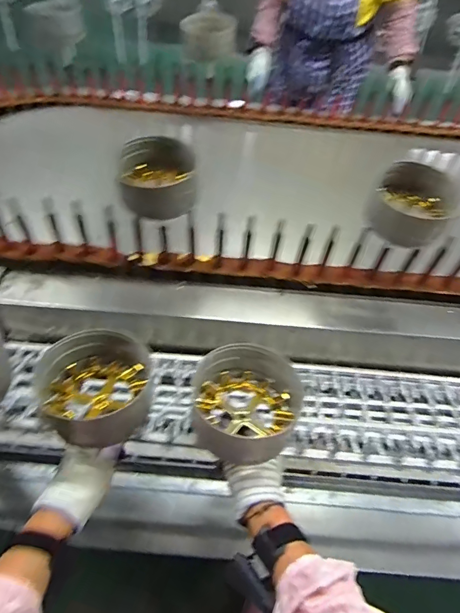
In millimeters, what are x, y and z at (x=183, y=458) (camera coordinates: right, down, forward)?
(-87, 284, 740)

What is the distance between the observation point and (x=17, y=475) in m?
0.726

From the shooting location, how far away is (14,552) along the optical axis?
43.2 cm

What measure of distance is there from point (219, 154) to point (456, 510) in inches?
30.74

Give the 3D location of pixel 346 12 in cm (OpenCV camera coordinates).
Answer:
(40.3, -101.7, 137.1)

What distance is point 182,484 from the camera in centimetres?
74.5

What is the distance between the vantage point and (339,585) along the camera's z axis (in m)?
0.401

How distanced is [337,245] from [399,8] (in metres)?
1.171

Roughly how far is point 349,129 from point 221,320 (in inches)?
30.44

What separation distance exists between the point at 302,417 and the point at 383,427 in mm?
158

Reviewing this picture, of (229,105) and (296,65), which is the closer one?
(229,105)

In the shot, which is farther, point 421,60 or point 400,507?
point 421,60

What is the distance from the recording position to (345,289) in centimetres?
83.6

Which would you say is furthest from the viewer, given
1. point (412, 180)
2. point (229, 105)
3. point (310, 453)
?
point (229, 105)

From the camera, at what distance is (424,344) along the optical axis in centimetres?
80.5

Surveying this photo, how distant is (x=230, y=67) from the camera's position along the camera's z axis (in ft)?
3.725

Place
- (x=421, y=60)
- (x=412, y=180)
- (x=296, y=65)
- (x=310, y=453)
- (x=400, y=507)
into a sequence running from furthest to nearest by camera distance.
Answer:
(x=421, y=60) → (x=296, y=65) → (x=400, y=507) → (x=412, y=180) → (x=310, y=453)

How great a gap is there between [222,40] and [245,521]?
1.157 meters

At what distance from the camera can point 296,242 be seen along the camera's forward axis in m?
0.753

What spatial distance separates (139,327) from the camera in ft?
2.879

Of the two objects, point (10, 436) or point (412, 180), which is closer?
point (412, 180)

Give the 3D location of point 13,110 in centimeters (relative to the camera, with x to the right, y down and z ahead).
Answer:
(-68.9, -62.4, 126.4)

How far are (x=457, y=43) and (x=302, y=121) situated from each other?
159.2 centimetres
